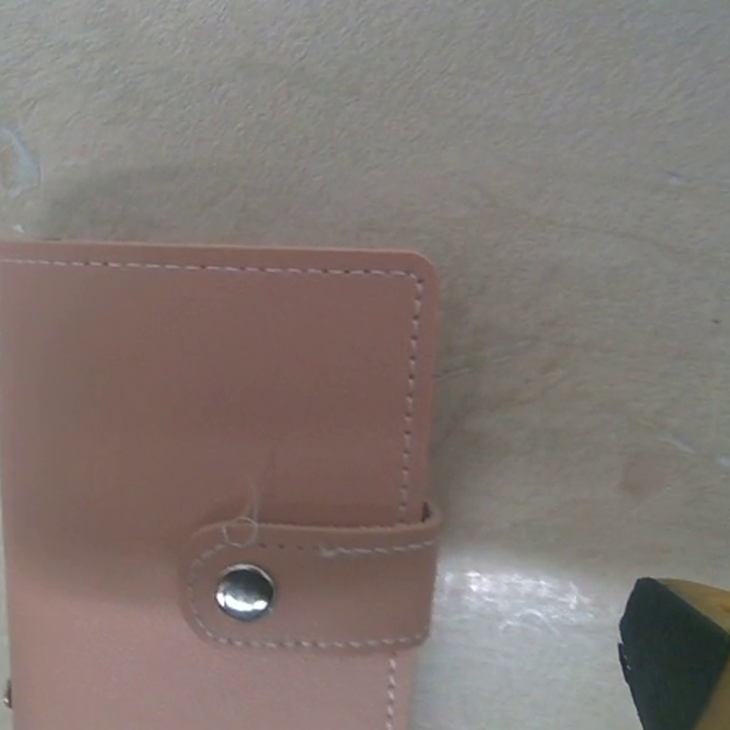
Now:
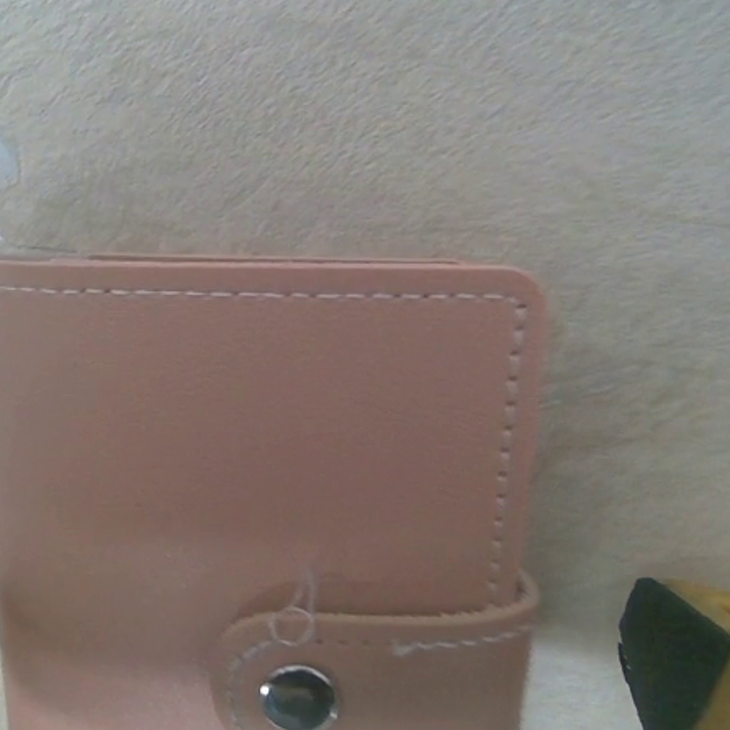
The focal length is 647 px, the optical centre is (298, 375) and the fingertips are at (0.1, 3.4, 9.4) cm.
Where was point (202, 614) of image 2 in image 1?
[169, 524]
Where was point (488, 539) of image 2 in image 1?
[398, 468]
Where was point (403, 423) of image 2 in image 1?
[329, 371]
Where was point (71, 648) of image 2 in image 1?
[64, 555]
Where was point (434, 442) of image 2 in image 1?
[354, 387]
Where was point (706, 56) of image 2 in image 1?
[572, 99]
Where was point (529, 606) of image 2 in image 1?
[432, 525]
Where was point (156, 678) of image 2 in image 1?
[132, 575]
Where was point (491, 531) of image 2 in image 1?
[401, 461]
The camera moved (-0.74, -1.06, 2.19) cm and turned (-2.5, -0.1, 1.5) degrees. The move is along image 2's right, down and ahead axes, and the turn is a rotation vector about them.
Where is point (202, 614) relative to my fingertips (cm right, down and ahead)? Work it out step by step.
In image 1: (169, 524)
Lens distortion: small
Corrected for the turn = (169, 524) rotated by (2.5, 0.1, -1.5) degrees = (175, 498)
Disparity in y = 498 − 614 = -116 px
Pixels from centre = 498 − 375 = 123 px
Depth = (focal length × move down − pixels from centre × move ahead) / disparity = (647 × (-1.06) − 123 × 2.19) / (-116) = (-685.82 − 269.37) / (-116) = -955.19 / (-116) = 8.2 cm
Right of the camera = (x − centre x) × depth / focal length = (202 − 298) × 8.2 / 647 = -1.2 cm
Down from the camera = (y − centre y) × depth / focal length = (614 − 375) × 8.2 / 647 = 3.0 cm
From the fingertips = (right, down, depth) − fingertips = (-1.2, 3.0, 8.2) − (0.1, 3.4, 9.4) = (-1.3, -0.4, -1.2) cm
Between the fingers? yes
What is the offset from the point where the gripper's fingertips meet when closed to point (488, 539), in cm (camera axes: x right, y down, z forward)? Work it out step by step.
In image 1: (398, 468)
Lens distortion: small
Corrected for the turn = (398, 468) rotated by (2.5, 0.1, -1.5) degrees = (401, 437)
Disparity in y = 437 − 539 = -102 px
Pixels from centre = 437 − 375 = 62 px
Depth = (focal length × move down − pixels from centre × move ahead) / disparity = (647 × (-1.06) − 62 × 2.19) / (-102) = (-685.82 − 135.78) / (-102) = -821.6 / (-102) = 8.1 cm
Right of the camera = (x − centre x) × depth / focal length = (488 − 298) × 8.1 / 647 = 2.4 cm
Down from the camera = (y − centre y) × depth / focal length = (539 − 375) × 8.1 / 647 = 2.1 cm
From the fingertips = (right, down, depth) − fingertips = (2.4, 2.1, 8.1) − (0.1, 3.4, 9.4) = (2.3, -1.3, -1.3) cm
Between the fingers? maybe
